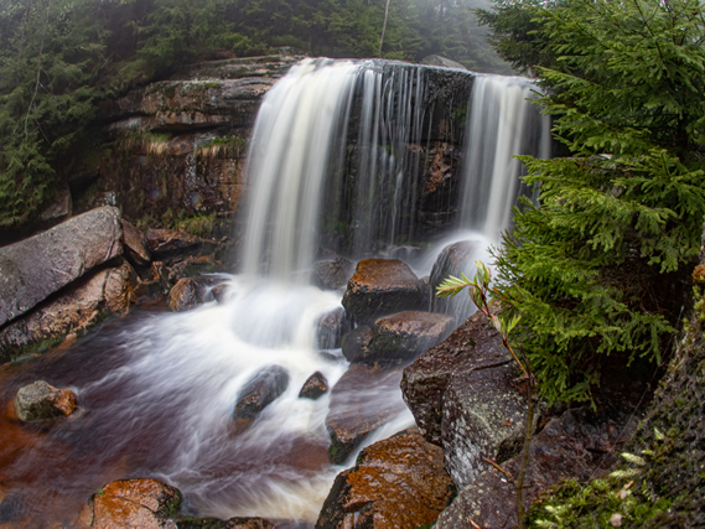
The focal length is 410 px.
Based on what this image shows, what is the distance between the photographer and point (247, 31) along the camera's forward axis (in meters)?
16.4

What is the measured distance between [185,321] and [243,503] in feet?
18.7

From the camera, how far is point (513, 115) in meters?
9.76

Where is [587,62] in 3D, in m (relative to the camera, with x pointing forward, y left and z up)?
(2.95, -1.72, 1.48)

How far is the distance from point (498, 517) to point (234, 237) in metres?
11.3

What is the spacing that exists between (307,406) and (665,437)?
6.01m

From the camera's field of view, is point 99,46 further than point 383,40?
No

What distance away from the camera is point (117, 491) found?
16.7ft

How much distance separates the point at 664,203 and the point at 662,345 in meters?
0.90

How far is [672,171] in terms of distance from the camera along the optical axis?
108 inches

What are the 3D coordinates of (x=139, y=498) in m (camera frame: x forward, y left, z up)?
(4.95, 2.50, -2.76)

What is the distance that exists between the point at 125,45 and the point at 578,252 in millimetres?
17946

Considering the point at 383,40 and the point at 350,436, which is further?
the point at 383,40

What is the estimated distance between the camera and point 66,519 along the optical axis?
5.08m

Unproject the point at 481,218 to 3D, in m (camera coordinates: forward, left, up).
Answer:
(10.36, -3.29, 1.17)

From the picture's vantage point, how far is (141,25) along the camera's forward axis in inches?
613

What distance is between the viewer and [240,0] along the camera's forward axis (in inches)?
675

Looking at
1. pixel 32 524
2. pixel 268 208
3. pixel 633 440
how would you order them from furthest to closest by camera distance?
pixel 268 208 → pixel 32 524 → pixel 633 440

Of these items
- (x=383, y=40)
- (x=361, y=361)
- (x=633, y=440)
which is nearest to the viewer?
(x=633, y=440)

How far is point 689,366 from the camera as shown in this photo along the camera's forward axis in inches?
56.4

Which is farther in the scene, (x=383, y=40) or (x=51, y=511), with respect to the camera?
(x=383, y=40)

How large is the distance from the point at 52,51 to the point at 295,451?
15.4 metres

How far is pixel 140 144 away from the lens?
13.6 meters
